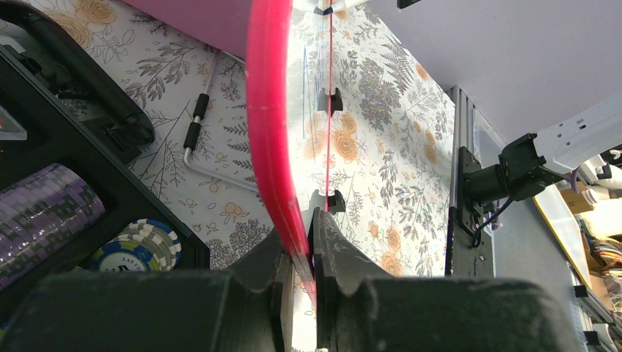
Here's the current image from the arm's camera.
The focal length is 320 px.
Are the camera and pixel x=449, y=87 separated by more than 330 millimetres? Yes
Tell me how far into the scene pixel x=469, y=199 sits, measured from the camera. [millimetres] Approx. 579 millimetres
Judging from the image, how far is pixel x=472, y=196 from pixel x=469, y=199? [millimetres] Approx. 11 millimetres
